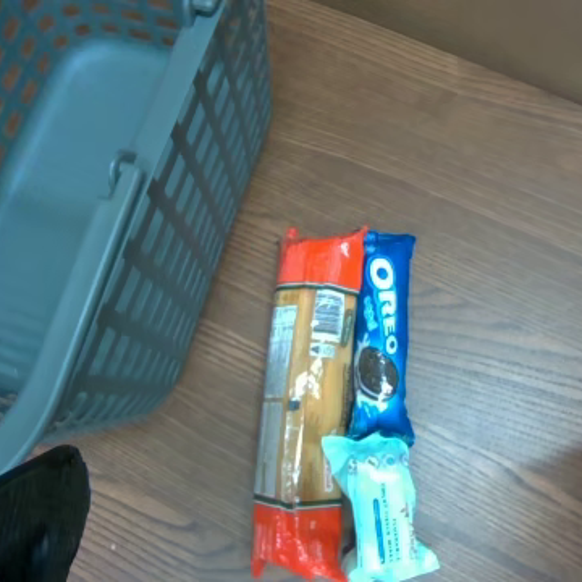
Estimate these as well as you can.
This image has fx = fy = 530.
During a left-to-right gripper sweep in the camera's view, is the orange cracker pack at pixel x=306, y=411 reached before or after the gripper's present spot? before
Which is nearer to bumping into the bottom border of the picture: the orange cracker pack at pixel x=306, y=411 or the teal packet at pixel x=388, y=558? the teal packet
